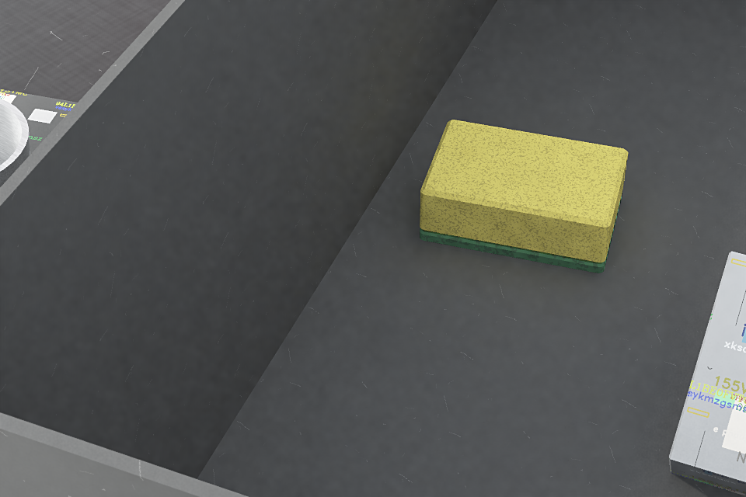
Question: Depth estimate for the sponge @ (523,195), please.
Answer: 702 mm

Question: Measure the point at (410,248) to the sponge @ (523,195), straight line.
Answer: 62 mm

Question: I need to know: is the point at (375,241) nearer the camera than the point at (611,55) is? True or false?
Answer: True

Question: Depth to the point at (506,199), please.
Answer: 700 mm

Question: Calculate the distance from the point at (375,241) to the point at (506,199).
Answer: 70 mm

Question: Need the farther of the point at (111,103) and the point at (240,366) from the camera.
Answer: The point at (240,366)

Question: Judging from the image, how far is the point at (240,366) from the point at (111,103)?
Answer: 196 mm

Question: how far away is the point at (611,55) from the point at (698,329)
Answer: 214 mm

